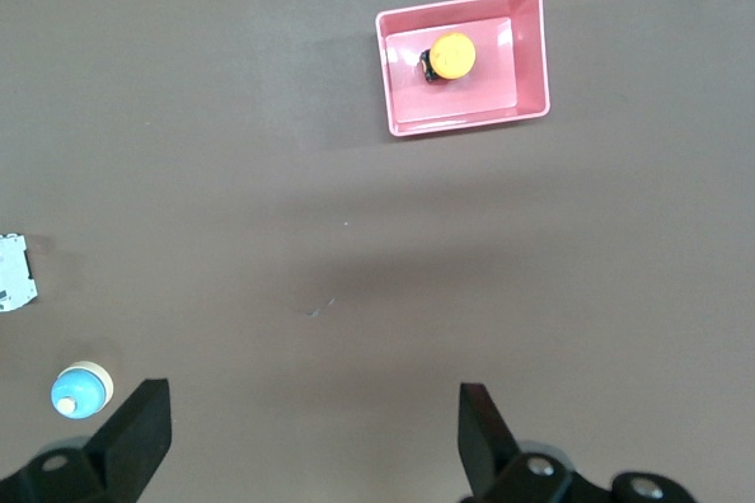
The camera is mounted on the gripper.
Pushing it away from the image centre, which direction does the bin @ (528, 62) go: left or right? right
If the gripper closed right now aiming at the button @ (455, 55), on which side of the gripper, from the camera's view, would the button @ (455, 55) be left behind, right or left? right
